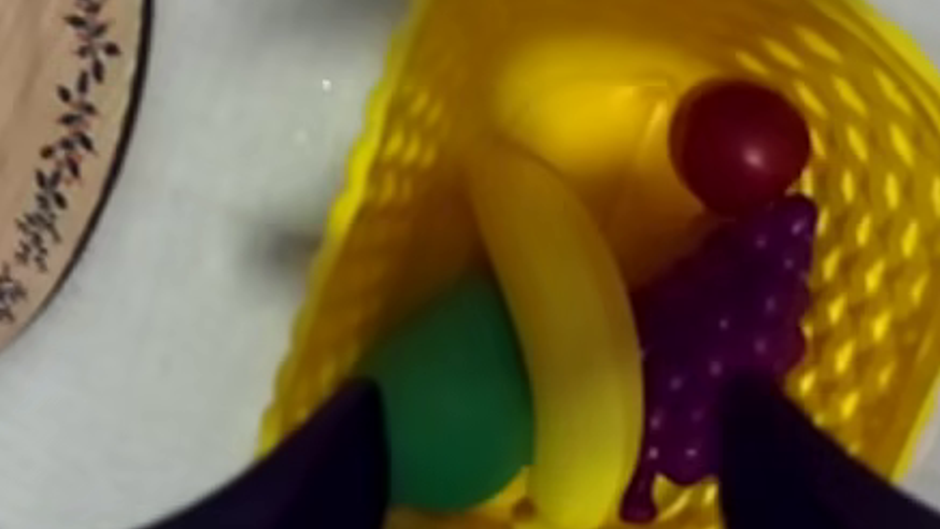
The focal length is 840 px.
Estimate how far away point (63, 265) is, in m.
0.261
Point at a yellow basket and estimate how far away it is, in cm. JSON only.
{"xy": [915, 134], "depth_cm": 24.4}
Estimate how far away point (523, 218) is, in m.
0.263
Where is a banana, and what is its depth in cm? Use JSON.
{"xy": [562, 295], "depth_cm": 25.6}
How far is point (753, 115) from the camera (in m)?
0.275
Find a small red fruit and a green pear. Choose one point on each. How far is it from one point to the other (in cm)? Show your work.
Small red fruit: at (743, 145), depth ≈ 27.5 cm
Green pear: at (452, 394), depth ≈ 24.7 cm
Gap across the image ≈ 12.0 cm
Depth gap = 27.5 − 24.7 = 2.8 cm
Straight-line distance = √(gap across the image² + depth gap²) = √(12.0² + 2.8²) = 12.3 cm
